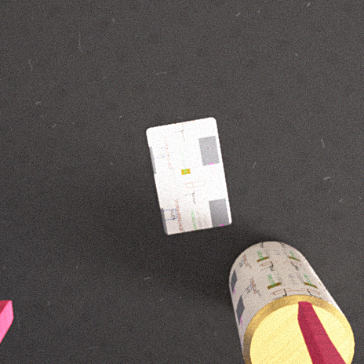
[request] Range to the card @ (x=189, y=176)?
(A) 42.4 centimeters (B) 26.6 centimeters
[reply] A
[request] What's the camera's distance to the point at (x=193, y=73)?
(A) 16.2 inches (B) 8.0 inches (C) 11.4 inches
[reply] A
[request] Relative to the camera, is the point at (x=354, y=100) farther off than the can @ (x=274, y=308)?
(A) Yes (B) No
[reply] A
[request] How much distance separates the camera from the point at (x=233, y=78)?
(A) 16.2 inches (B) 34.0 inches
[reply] A
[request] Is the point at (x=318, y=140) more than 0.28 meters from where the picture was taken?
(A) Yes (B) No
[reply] A
